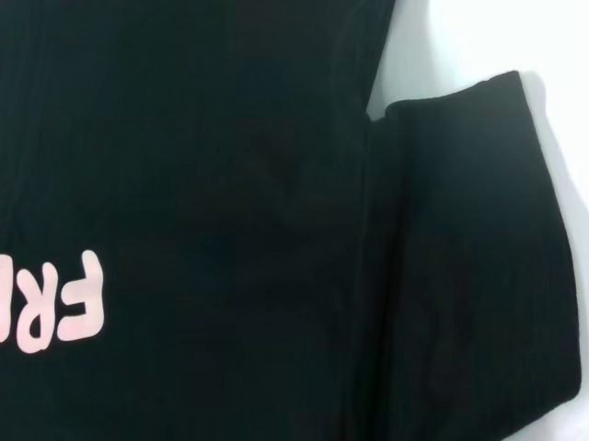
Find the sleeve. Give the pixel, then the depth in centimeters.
469,231, 21.1 cm

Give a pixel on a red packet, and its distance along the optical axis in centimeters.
not in the image

